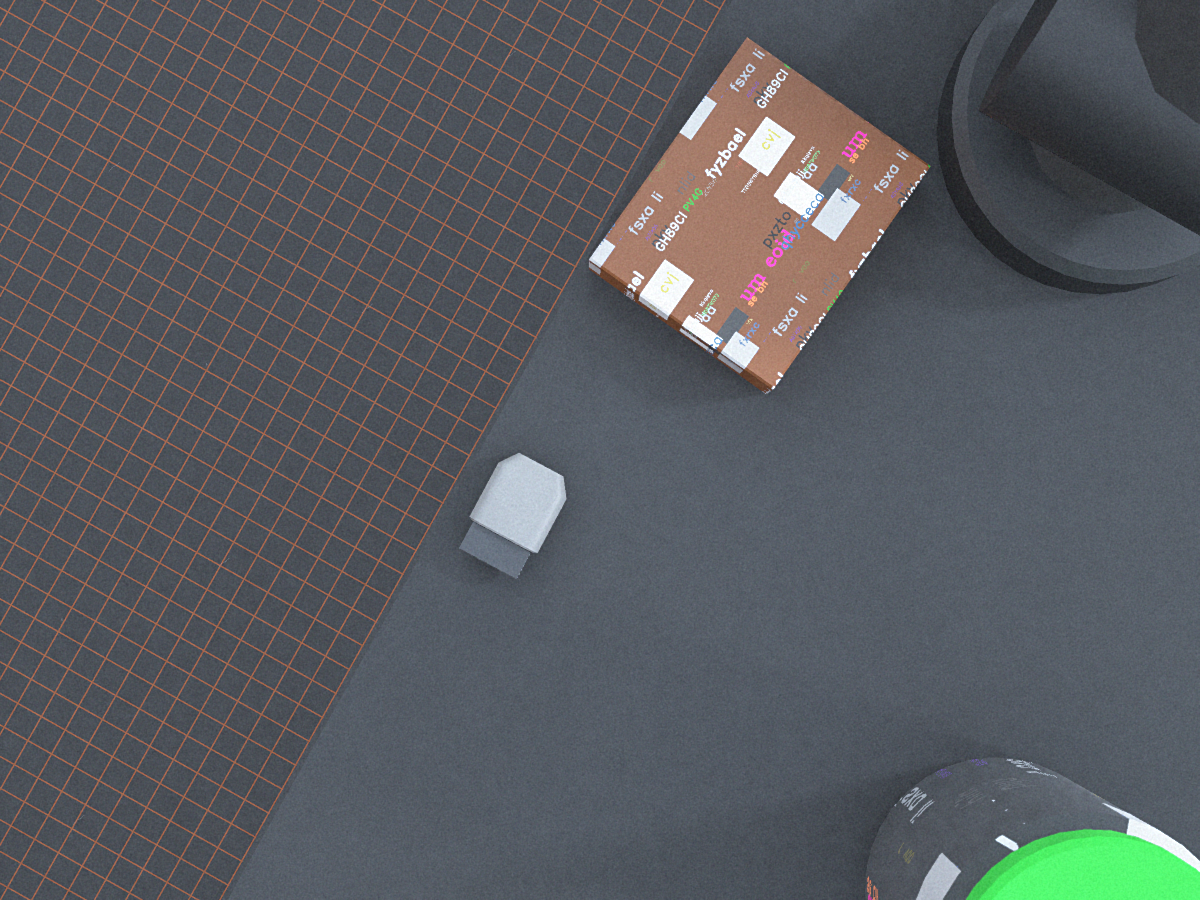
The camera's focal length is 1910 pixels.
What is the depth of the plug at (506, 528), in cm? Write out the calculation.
Real size: about 3.6 cm
Edge pixels: (488, 563), (540, 465)
Size in the image = sqrt((540 - 488)^2 + (563 - 465)^2) = 111 px
Distance = focal length * real size / size in the image = 1910 * 3.6 / 111 = 61.9 cm
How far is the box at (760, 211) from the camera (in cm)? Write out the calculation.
Real size: about 9.0 cm
Edge pixels: (676, 330), (838, 101)
Size in the image = sqrt((838 - 676)^2 + (330 - 101)^2) = 281 px
Distance = focal length * real size / size in the image = 1910 * 9.0 / 281 = 61.2 cm
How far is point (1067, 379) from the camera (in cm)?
63.6
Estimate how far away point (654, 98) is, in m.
1.414
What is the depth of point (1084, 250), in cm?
60.2
